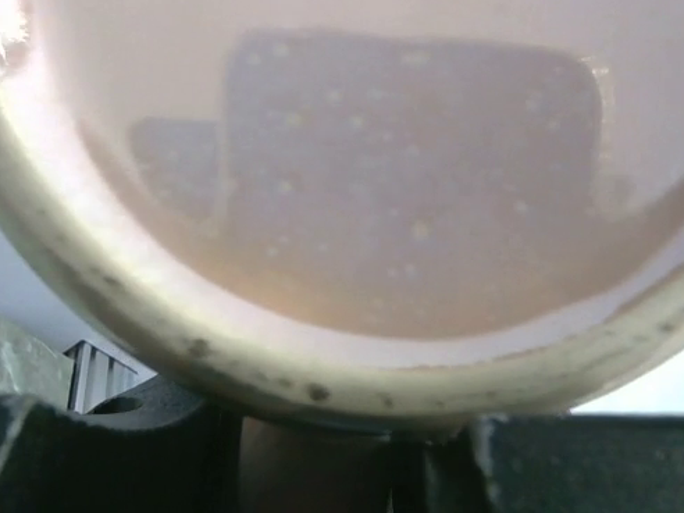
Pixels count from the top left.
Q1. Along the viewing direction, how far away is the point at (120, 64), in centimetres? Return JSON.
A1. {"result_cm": 6.5}

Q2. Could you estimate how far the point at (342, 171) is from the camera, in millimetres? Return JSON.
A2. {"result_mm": 63}

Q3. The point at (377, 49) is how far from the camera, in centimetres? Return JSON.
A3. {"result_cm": 6.3}

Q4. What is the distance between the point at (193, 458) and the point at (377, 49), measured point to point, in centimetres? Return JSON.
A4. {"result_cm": 4.8}

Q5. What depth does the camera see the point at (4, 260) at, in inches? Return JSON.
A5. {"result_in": 23.5}

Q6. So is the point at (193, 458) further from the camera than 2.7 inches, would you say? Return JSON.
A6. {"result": false}

